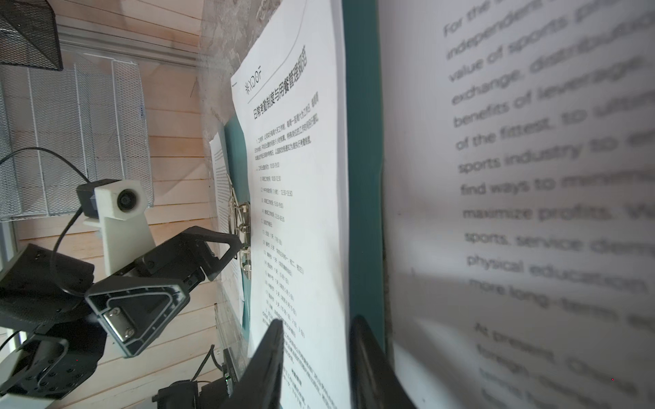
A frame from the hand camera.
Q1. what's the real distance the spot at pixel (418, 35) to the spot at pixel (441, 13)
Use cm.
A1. 0.8cm

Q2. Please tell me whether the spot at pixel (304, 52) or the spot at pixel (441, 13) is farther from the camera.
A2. The spot at pixel (304, 52)

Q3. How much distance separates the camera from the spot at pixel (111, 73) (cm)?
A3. 52.3cm

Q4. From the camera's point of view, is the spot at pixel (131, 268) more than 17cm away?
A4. Yes

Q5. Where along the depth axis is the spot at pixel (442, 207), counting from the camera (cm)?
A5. 7.3cm

